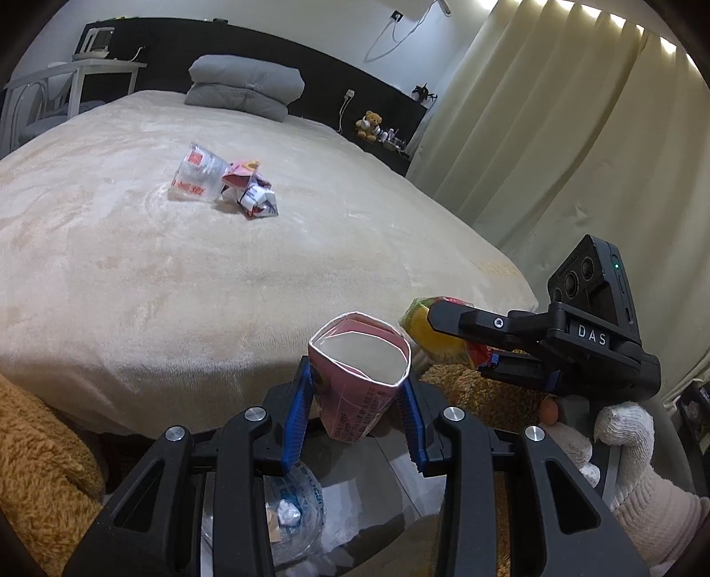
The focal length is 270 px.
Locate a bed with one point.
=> (231,284)
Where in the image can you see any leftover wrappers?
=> (216,185)
